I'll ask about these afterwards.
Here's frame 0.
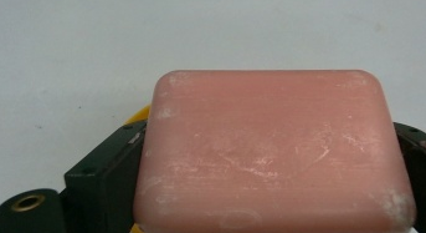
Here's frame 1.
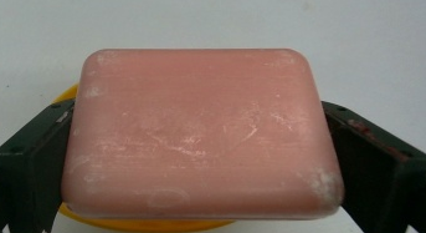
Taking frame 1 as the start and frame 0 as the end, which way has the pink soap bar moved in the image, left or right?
right
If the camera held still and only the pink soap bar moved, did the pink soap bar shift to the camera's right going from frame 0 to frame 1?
no
